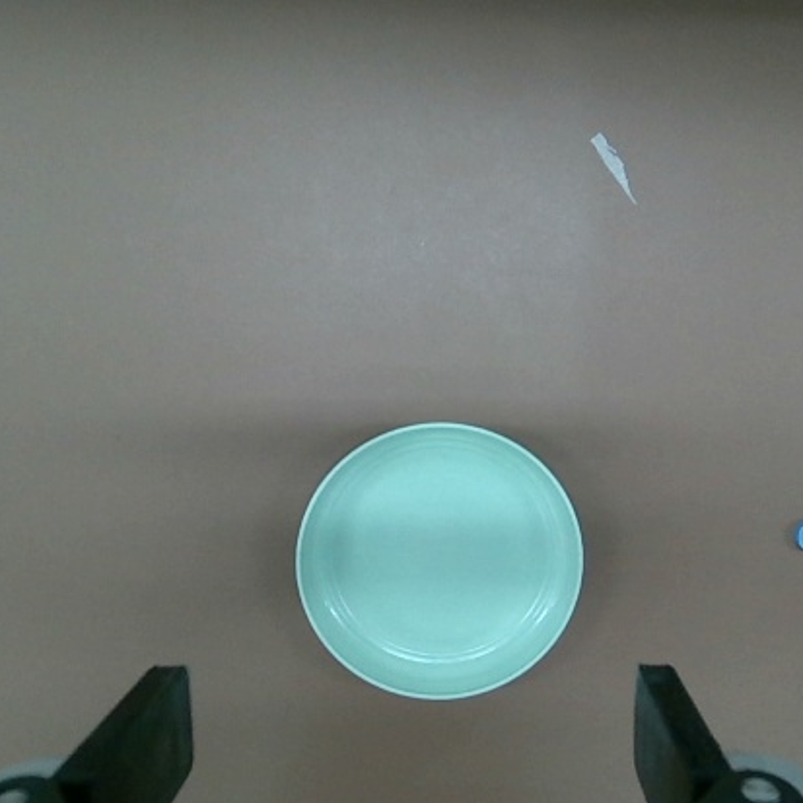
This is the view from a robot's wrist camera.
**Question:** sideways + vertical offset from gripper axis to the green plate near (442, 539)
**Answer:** left: 5mm, then down: 74mm

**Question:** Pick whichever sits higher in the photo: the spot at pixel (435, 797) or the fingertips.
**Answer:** the fingertips

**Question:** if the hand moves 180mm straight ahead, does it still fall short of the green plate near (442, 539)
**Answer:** yes

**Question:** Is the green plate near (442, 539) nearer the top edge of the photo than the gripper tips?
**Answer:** yes

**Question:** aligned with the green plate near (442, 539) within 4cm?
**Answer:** no

